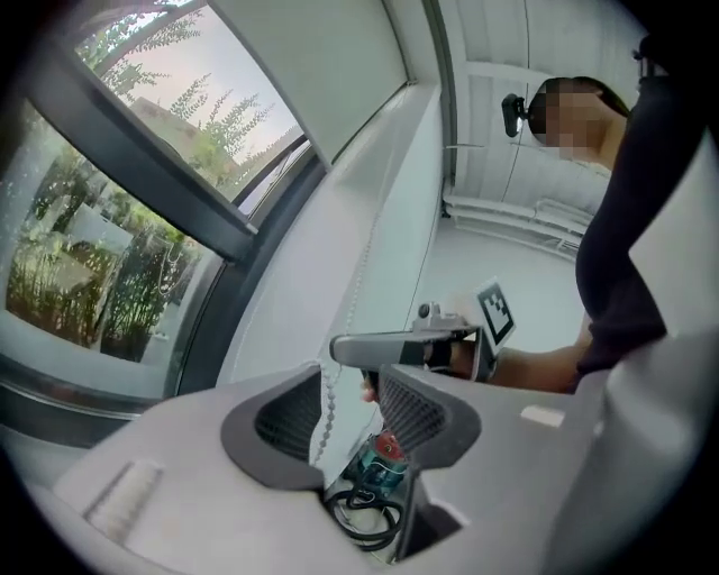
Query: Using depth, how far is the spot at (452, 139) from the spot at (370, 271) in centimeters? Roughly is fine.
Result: 178
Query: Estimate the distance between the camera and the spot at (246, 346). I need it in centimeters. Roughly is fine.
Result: 30
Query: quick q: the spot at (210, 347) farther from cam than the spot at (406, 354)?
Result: Yes
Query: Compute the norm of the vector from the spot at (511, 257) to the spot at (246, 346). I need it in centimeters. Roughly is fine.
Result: 236
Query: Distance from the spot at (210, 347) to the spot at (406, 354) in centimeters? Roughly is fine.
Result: 42
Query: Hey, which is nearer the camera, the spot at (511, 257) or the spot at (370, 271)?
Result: spot at (370, 271)
